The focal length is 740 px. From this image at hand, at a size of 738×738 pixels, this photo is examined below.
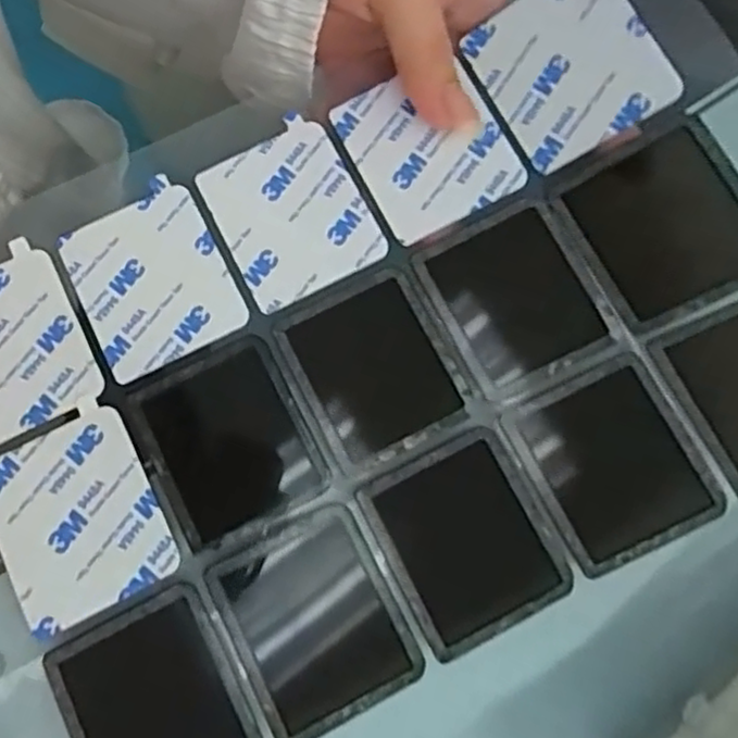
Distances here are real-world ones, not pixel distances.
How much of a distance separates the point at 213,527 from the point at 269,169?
0.121m

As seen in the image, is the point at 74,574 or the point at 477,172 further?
the point at 477,172

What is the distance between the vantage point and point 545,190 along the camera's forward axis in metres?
0.255

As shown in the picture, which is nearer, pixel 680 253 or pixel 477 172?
pixel 477 172

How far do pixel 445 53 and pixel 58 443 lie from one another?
17.9 centimetres

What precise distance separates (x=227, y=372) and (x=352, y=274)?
0.175 feet

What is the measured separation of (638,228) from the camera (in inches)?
13.59

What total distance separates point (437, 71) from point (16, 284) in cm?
15.8

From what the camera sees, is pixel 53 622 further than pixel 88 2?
No

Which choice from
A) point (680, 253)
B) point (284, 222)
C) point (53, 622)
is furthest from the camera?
point (680, 253)

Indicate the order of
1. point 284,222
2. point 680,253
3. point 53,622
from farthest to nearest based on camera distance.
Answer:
point 680,253 → point 284,222 → point 53,622

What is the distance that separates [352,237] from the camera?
0.252 meters

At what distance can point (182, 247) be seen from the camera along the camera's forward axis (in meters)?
0.243

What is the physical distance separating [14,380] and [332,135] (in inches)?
5.38

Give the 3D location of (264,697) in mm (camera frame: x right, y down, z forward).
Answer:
(-33, 95, 232)

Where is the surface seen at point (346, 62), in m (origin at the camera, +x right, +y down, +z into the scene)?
(-0.009, -0.121, 0.280)

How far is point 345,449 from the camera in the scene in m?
0.245

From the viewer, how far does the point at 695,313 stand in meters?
0.252

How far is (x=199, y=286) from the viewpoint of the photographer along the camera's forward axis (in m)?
0.243

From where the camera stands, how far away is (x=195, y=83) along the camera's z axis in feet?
1.718

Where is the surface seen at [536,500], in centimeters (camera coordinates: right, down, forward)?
(5.0, 3.9, 25.4)

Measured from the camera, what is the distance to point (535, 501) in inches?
10.00
